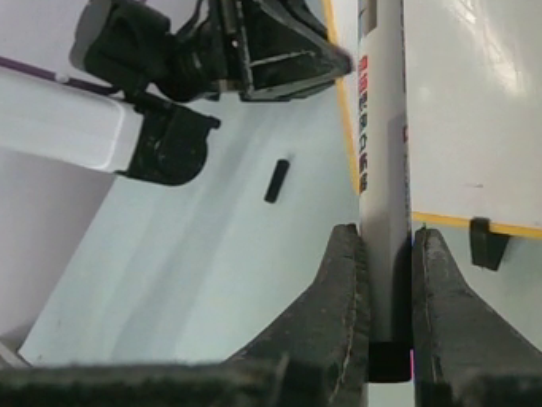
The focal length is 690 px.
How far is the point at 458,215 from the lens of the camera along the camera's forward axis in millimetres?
438

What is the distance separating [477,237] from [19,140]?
32.7 centimetres

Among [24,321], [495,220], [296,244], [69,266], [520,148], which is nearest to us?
[520,148]

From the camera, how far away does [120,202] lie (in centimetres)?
85.9

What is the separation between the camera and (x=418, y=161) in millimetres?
447

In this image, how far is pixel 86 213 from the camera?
0.952 metres

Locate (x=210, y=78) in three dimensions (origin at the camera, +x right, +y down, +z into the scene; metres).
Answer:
(-0.044, -0.096, 0.535)

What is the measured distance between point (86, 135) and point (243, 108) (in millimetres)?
249

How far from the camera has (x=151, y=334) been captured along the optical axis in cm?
69.5

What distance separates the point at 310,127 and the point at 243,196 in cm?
9.5

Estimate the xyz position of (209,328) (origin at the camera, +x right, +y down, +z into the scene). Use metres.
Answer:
(-0.051, 0.111, 0.640)

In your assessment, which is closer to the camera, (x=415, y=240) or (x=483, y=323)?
(x=483, y=323)

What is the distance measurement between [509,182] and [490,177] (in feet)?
0.044

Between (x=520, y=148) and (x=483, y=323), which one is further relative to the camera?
(x=520, y=148)

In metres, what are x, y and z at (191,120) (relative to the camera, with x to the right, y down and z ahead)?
(-0.062, -0.069, 0.575)

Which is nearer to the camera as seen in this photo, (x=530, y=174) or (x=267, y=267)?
(x=530, y=174)

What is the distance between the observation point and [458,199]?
17.07 inches

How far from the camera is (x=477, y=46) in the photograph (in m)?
0.379

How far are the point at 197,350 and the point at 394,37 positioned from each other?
1.747 ft

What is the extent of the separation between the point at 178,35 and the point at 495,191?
0.297 metres

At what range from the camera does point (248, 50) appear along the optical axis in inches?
19.90

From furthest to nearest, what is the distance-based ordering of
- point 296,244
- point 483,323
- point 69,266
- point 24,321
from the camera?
point 24,321
point 69,266
point 296,244
point 483,323

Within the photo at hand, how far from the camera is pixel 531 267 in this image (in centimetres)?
42.7
